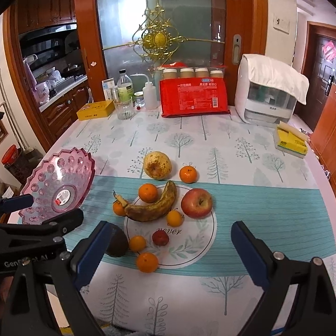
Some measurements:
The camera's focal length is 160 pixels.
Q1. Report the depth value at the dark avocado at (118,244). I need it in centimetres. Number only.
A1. 25.4

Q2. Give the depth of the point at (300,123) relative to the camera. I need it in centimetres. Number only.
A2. 200.9

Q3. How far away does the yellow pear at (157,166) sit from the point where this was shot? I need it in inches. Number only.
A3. 14.6

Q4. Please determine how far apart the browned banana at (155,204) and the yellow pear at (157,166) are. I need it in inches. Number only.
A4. 3.7

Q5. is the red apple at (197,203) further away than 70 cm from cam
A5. No

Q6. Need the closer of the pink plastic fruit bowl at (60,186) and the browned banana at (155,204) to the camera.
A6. browned banana

